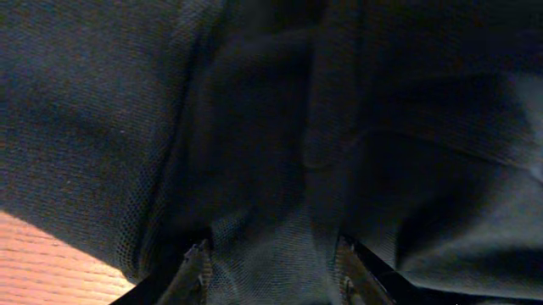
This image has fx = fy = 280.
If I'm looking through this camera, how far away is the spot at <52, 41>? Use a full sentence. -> From the lens, the spot at <52, 41> is about 7.8 cm away.
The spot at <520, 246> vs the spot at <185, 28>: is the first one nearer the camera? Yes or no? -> no
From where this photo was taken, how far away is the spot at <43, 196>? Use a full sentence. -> The distance between the lens and the spot at <43, 196> is 8.7 cm.
